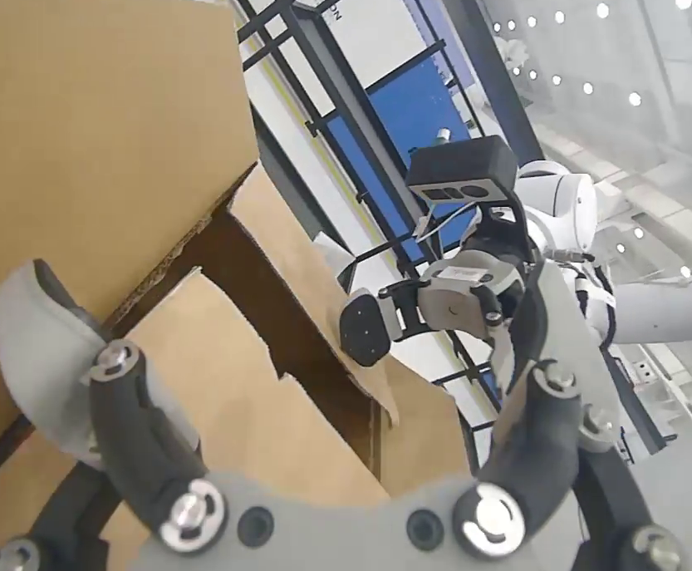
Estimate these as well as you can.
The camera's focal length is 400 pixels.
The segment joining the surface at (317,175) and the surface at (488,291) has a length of two hundred sixty-four centimetres.
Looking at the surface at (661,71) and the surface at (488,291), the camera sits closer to the surface at (488,291).
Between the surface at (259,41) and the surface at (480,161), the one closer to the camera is the surface at (480,161).
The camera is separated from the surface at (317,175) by two hundred seventy-eight centimetres.
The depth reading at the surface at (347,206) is three hundred one centimetres.
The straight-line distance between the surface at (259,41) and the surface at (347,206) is one hundred thirty-five centimetres.
